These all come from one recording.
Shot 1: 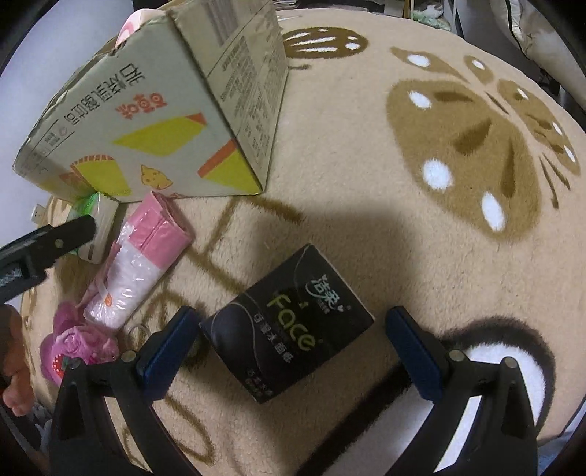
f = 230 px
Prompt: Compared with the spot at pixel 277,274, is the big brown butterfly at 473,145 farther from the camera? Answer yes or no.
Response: Yes

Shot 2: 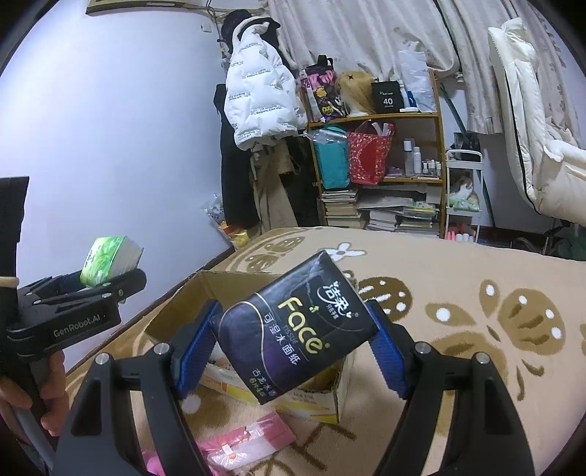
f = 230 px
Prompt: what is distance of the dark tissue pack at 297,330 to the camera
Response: 9.0 centimetres

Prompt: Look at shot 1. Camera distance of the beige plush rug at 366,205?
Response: 12.1 centimetres

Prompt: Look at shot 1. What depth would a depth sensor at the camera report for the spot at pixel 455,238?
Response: 10.6 centimetres

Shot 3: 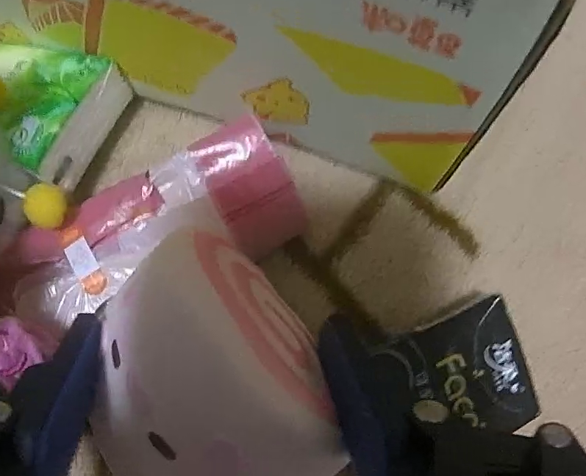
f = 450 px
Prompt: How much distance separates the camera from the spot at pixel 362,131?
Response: 14.8 centimetres

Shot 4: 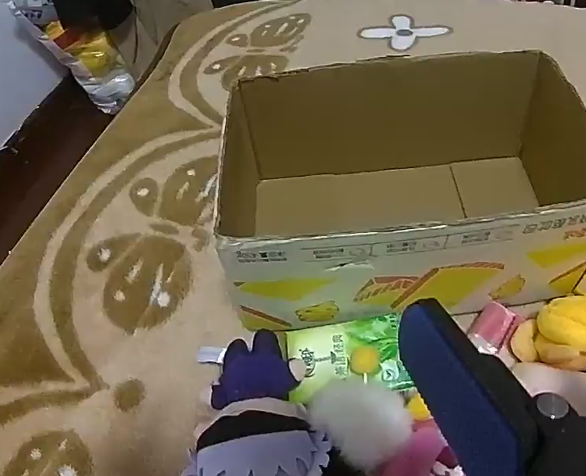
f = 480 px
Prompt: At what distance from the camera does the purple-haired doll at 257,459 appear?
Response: 23.4 centimetres

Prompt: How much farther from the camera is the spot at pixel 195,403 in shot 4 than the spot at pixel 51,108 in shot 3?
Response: 16.2 centimetres

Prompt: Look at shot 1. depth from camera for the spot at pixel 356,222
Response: 11.9 centimetres

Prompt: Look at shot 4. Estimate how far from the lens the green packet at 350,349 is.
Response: 29.0 centimetres

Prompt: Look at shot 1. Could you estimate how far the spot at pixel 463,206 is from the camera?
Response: 11.0 centimetres

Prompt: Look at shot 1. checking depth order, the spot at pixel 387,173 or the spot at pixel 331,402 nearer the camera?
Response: The spot at pixel 331,402

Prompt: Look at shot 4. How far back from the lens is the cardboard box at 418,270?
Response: 27.6 centimetres

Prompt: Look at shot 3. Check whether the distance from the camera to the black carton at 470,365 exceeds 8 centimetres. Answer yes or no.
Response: Yes

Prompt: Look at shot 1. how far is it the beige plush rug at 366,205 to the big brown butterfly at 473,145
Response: 11.0 centimetres

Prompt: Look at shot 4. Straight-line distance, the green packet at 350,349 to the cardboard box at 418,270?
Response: 6.2 centimetres

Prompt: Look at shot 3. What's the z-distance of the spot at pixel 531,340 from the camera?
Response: 15.6 centimetres

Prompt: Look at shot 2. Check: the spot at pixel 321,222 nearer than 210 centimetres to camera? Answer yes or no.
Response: Yes

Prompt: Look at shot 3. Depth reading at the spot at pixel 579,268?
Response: 16.4 centimetres

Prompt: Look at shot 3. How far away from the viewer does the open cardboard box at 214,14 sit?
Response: 11.4 centimetres

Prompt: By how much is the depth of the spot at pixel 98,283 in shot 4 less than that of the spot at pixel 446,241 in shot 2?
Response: 8.5 centimetres

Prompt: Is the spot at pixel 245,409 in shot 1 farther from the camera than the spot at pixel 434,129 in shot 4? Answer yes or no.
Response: No

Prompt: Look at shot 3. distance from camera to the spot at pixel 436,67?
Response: 10.6 centimetres

